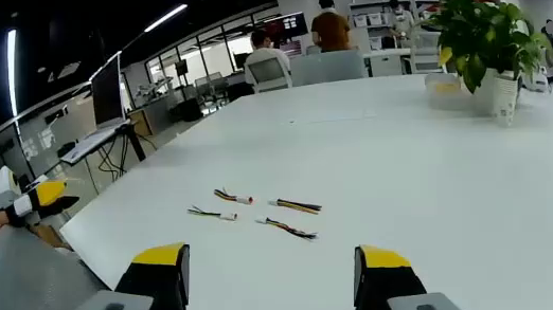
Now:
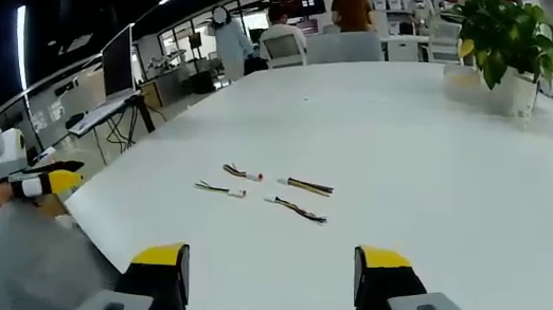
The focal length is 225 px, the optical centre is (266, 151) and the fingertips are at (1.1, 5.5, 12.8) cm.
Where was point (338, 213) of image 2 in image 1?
[327, 228]
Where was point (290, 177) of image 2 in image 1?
[279, 198]
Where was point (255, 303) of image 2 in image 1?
out of view
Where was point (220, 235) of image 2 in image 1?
[215, 256]
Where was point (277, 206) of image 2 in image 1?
[268, 227]
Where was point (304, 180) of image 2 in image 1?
[293, 200]
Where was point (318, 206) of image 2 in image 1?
[307, 224]
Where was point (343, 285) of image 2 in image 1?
[339, 293]
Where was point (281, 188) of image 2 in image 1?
[271, 209]
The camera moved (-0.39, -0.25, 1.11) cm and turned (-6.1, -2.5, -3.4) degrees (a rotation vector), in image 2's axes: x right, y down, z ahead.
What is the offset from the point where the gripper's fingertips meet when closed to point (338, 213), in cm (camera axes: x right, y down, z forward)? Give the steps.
Same point in image 1: (327, 228)
Lens distortion: small
With the camera's turn undone = (327, 228) rotated by (6.1, 2.5, 3.4) degrees = (332, 207)
Shift in x = 332 - 338 = -6 px, too small to triangulate
Depth by eye ≈ 24.8 cm
Right of the camera ≈ 8.5 cm
Down from the camera ≈ 7.3 cm
From the fingertips = (right, down, depth) - fingertips = (8.5, 7.3, 24.8) - (1.1, 5.5, 12.8) = (7.4, 1.8, 12.0) cm
Would closing now pinch that exact spot? no
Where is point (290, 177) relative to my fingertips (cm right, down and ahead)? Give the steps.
Same point in image 1: (279, 198)
Lens distortion: small
With the camera's turn undone = (279, 198) rotated by (6.1, 2.5, 3.4) degrees = (287, 175)
Shift in x = 287 - 290 = -3 px, too small to triangulate
Depth by eye ≈ 33.1 cm
Right of the camera ≈ 3.7 cm
Down from the camera ≈ 3.9 cm
From the fingertips = (right, down, depth) - fingertips = (3.7, 3.9, 33.1) - (1.1, 5.5, 12.8) = (2.6, -1.6, 20.3) cm
Would closing now pinch that exact spot? no
